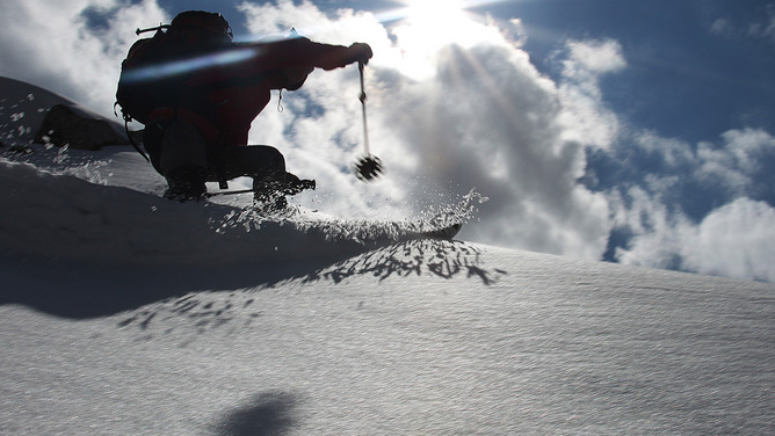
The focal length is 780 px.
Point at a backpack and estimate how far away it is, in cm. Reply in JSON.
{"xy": [164, 51], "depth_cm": 372.6}
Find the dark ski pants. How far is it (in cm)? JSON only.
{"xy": [207, 158], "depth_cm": 362.4}
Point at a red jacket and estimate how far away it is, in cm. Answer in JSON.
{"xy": [218, 81], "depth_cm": 374.1}
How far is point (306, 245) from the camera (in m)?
2.599
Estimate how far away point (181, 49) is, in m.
3.739
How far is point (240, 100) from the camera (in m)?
3.808
